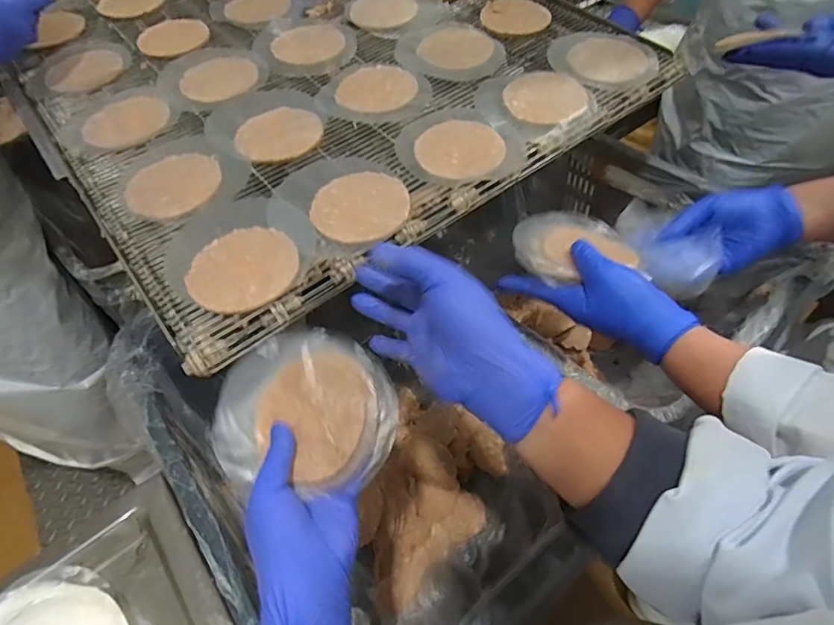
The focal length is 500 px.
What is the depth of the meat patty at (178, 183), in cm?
47.5
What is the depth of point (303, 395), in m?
0.370
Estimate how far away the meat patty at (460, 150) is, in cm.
48.3
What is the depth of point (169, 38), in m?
0.627
